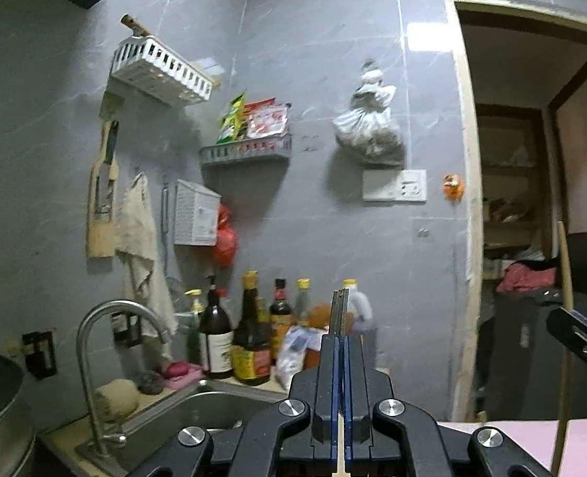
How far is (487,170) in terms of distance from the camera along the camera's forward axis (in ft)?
6.151

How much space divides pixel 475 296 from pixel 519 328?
65.3 centimetres

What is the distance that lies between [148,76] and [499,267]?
2.056m

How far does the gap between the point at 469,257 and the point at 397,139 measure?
0.365 m

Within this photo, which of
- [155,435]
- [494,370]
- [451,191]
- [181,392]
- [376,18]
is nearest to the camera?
[155,435]

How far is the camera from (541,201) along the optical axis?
1.647 metres

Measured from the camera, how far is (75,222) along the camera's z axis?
1.717ft

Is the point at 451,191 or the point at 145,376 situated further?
the point at 451,191

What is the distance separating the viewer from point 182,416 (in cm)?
61.2

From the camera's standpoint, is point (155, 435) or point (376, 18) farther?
point (376, 18)

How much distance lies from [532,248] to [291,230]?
5.792ft

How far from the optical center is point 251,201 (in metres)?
0.974

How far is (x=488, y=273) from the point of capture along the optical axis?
5.795ft

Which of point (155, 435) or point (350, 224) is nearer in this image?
point (155, 435)

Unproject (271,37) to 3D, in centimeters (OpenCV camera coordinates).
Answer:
(-10.1, -72.0, 98.5)

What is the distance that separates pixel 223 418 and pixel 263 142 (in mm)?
712

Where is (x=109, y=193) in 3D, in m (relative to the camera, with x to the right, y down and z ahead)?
(-0.390, -0.100, 0.591)

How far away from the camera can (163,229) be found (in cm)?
77.2

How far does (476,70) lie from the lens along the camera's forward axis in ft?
5.693

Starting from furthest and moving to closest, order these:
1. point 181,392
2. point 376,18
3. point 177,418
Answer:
point 376,18, point 181,392, point 177,418

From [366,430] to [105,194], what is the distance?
2.214 ft

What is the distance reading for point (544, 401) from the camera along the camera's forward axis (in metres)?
0.900

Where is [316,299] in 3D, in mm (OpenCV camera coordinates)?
(65, 172, 891)
